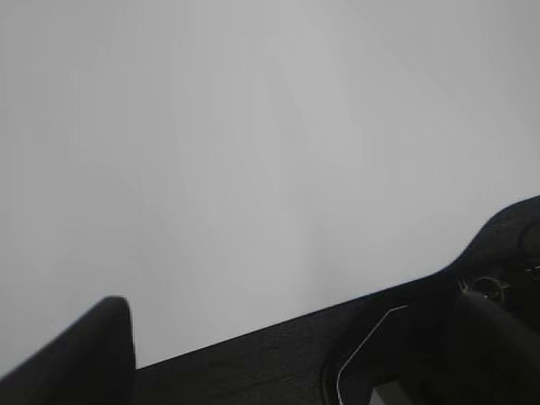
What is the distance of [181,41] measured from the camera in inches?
13.31

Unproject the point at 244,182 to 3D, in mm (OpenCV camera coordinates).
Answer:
(-15, -12, 324)

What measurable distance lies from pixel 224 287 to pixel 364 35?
0.175 metres

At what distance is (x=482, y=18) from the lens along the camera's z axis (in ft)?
1.072

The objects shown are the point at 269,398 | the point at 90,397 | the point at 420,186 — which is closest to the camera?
the point at 90,397

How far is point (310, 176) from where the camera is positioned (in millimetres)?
322

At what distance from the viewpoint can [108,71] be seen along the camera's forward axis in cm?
33.9

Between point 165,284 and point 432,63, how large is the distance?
209 millimetres

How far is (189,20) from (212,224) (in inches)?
5.15

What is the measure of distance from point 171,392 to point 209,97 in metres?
0.696

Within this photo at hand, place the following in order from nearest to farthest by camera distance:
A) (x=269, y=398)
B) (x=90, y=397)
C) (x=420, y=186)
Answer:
(x=90, y=397) → (x=420, y=186) → (x=269, y=398)

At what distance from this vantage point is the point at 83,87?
33.8 centimetres

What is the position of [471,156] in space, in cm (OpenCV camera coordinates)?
(11.9, -2.7, 31.7)

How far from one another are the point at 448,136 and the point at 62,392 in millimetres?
278

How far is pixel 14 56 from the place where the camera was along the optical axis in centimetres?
34.4

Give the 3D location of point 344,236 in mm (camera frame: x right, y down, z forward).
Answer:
(43, 20, 316)

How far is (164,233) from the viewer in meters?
0.323

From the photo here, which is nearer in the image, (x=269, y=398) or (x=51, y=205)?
(x=51, y=205)

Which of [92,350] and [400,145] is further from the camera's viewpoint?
[400,145]

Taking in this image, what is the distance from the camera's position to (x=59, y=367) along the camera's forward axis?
9.1 cm

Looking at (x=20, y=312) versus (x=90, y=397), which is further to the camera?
(x=20, y=312)

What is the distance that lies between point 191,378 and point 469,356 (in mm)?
852

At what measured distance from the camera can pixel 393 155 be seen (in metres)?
0.320
